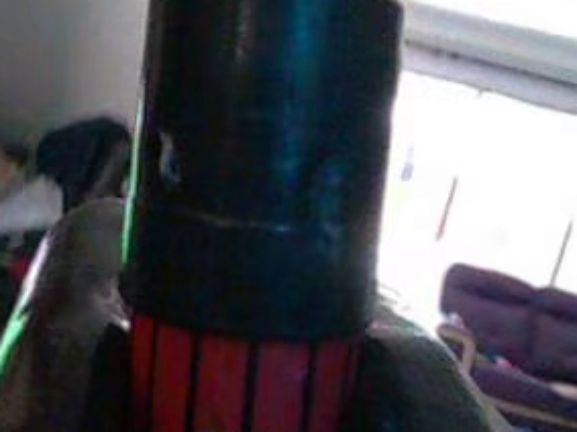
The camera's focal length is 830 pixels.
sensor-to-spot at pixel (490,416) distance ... 7.2 cm
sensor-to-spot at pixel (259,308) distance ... 6.4 cm
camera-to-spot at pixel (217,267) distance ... 6.4 cm
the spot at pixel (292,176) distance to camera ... 6.4 cm
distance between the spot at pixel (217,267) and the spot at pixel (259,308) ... 0.5 cm
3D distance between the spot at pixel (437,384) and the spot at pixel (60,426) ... 3.2 cm
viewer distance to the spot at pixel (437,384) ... 7.2 cm
